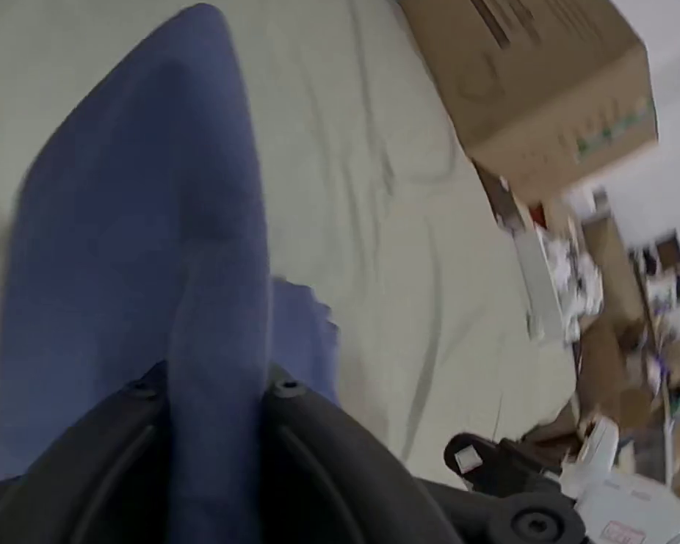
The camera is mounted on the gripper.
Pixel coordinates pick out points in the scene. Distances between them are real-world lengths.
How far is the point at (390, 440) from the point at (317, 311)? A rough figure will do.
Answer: 16 cm
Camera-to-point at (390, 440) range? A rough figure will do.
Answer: 41 cm
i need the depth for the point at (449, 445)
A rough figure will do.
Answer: 36 cm
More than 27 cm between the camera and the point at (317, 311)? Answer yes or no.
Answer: Yes
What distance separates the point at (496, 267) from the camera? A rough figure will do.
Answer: 81 cm
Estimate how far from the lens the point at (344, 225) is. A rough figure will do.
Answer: 45 cm
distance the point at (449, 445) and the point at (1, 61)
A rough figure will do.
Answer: 49 cm
